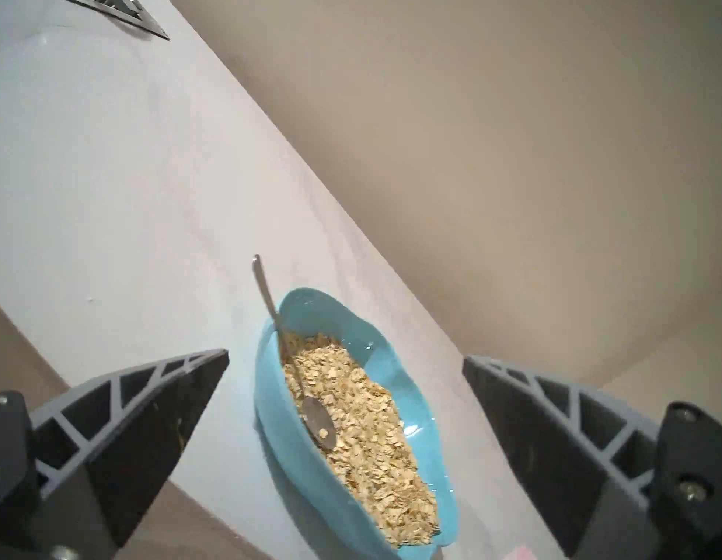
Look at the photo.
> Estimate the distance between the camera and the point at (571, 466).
64 millimeters.
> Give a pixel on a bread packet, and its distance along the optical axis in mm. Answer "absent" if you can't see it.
absent
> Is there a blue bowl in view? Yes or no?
Yes.
